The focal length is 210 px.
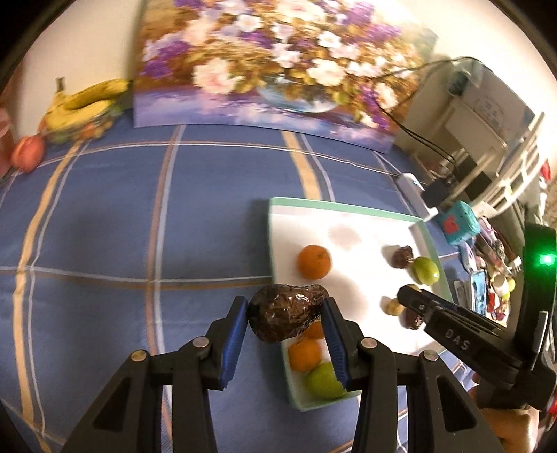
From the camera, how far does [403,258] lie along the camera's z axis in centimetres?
27.2

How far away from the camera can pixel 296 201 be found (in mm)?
257

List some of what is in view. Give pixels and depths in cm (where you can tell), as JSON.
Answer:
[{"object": "dark brown avocado", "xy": [284, 315], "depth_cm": 10.3}, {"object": "white tray", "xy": [348, 223], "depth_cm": 30.1}, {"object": "peach", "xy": [28, 153]}]

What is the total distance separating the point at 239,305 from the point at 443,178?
0.45m

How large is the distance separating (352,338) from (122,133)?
0.44 m

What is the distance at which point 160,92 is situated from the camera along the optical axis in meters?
0.25

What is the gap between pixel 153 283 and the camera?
0.19m

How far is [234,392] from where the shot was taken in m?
0.16

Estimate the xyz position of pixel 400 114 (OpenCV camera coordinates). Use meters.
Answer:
(0.287, -0.316, 0.385)

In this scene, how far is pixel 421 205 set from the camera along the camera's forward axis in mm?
380

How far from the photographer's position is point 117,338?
0.483 ft

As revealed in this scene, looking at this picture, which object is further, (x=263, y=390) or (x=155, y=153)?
(x=155, y=153)

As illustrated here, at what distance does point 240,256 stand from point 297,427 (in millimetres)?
194

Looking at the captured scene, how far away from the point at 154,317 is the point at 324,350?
0.18 m

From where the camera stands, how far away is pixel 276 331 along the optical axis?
10.2cm

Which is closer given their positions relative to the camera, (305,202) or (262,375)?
(262,375)

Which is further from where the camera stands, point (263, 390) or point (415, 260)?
point (415, 260)

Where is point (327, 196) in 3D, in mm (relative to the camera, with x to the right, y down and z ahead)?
(69, -74, 312)
